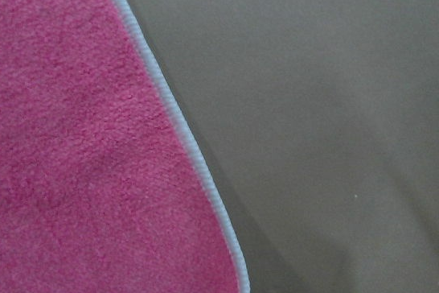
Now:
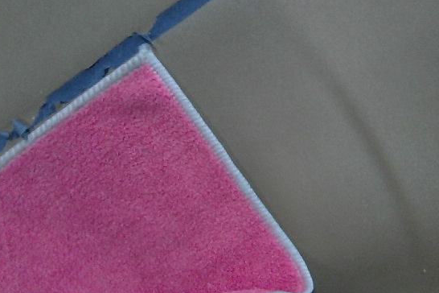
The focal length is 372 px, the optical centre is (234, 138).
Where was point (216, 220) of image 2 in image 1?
[113, 105]
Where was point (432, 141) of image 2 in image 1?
[377, 45]
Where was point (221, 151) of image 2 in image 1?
[133, 24]
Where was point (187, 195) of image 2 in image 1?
[84, 70]
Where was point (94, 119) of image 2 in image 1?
out of view
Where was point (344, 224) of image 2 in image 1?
[264, 131]
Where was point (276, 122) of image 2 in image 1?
[203, 1]
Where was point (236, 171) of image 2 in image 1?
[147, 50]
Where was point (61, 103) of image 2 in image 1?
out of view
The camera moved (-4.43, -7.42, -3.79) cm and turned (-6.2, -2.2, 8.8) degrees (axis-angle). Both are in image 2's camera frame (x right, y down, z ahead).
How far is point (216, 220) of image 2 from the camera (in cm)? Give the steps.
Same point in image 1: (113, 105)
Lens distortion: small
Without the rotation = (113, 105) rotated by (6.2, 2.2, -8.8) degrees = (120, 83)
Disparity in y = 83 - 220 = -137 px
Pixels from centre = 83 - 138 = -55 px
Depth = (focal length · move down - pixels from centre · move ahead) / disparity = (372 · (-7.42) - (-55) · (-3.79)) / (-137) = (-2760.24 - 208.45) / (-137) = -2968.69 / (-137) = 21.7 cm
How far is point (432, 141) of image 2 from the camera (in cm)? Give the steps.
Same point in image 1: (377, 45)
Lens distortion: small
Without the rotation = (377, 45) rotated by (6.2, 2.2, -8.8) degrees = (379, -24)
Disparity in y = -24 - 141 = -165 px
Pixels from centre = -24 - 138 = -162 px
Depth = (focal length · move down - pixels from centre · move ahead) / disparity = (372 · (-7.42) - (-162) · (-3.79)) / (-165) = (-2760.24 - 613.98) / (-165) = -3374.22 / (-165) = 20.4 cm
